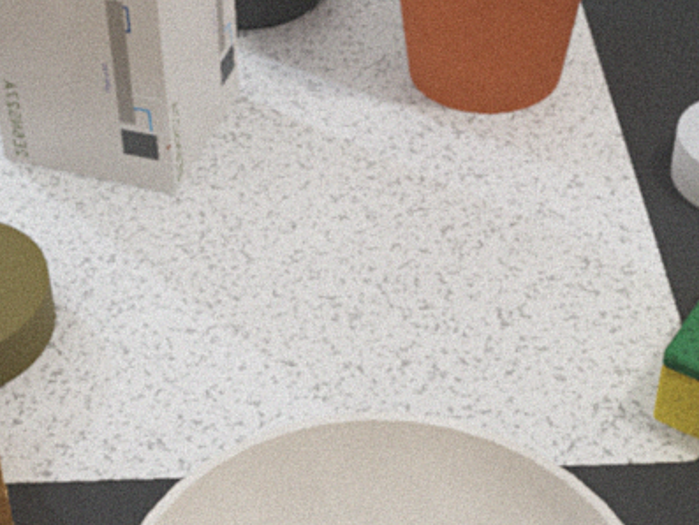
Between pixel [585, 497] and pixel [94, 162], the more distant from the lens is pixel [94, 162].
Pixel [228, 27] and pixel [603, 450] differ in depth, and the closer of them is pixel [603, 450].
Out of pixel [175, 501] and pixel [689, 0], closest to the camera is pixel [175, 501].
The actual distance between pixel [659, 494] and pixel [603, 450] is close to 2.2 cm.
By my estimate, pixel [659, 494] is 47.6 cm from the camera.
